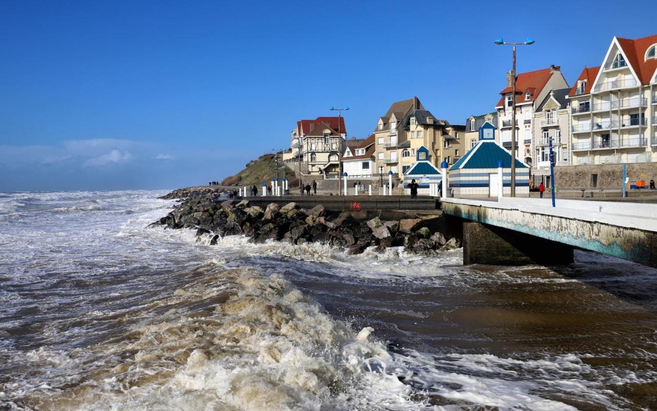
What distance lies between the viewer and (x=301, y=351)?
256 inches

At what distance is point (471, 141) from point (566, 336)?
65225 mm

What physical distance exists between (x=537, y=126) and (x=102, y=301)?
57245 mm

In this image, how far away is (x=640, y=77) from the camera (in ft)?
157

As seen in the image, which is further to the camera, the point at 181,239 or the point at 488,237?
the point at 181,239

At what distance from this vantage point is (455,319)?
9.27 meters

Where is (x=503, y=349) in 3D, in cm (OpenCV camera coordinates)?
(251, 206, 749)

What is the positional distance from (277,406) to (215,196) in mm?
61584

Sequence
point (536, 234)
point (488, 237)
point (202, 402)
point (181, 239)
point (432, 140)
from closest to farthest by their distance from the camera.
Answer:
1. point (202, 402)
2. point (536, 234)
3. point (488, 237)
4. point (181, 239)
5. point (432, 140)

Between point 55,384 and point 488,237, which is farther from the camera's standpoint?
point 488,237

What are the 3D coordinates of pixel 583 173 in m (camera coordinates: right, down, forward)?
(23.79, -2.97, 48.84)

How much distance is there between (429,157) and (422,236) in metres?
46.3

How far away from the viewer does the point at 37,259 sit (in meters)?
17.8

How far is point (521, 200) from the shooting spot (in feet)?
46.7

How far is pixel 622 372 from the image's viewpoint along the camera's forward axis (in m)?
6.38

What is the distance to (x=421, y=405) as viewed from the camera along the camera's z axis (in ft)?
17.5

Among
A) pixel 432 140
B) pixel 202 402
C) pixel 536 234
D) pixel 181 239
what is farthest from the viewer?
pixel 432 140

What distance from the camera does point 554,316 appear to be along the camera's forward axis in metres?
9.45

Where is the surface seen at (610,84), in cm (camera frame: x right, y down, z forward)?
(2703, -1158, 5025)

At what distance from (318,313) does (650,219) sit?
5187 mm

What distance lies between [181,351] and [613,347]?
5.99 meters

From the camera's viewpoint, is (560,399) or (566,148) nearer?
(560,399)

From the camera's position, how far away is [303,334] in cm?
733
